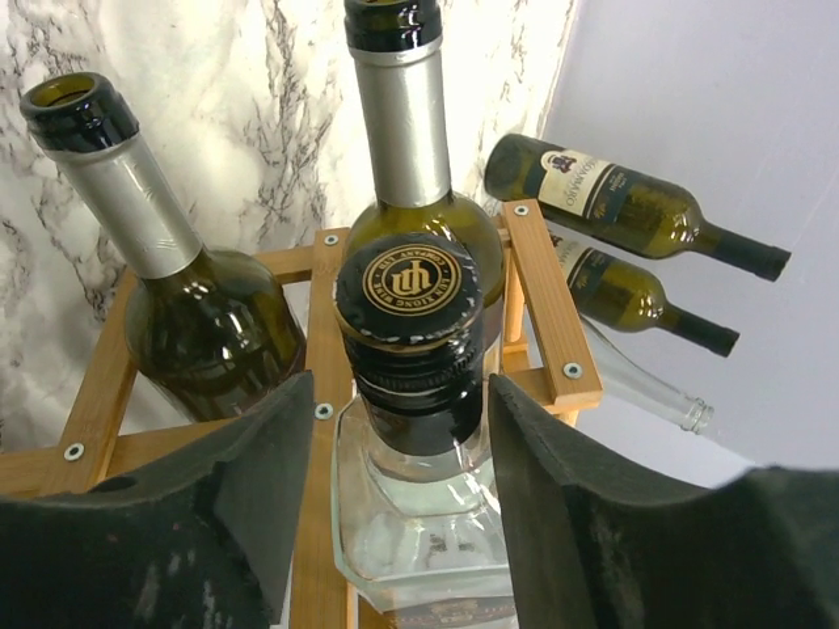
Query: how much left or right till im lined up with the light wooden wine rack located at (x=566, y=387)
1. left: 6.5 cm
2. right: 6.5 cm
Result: 2.
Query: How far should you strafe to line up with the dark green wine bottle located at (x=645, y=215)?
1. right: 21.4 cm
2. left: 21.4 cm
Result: 1.
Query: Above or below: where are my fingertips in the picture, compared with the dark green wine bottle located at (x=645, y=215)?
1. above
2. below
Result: 2.
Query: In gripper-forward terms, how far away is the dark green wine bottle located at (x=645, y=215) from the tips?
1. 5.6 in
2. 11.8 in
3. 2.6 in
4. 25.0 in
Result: 2.
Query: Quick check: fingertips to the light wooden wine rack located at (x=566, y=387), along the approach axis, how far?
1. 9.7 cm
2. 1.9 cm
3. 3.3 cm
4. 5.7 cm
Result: 3.
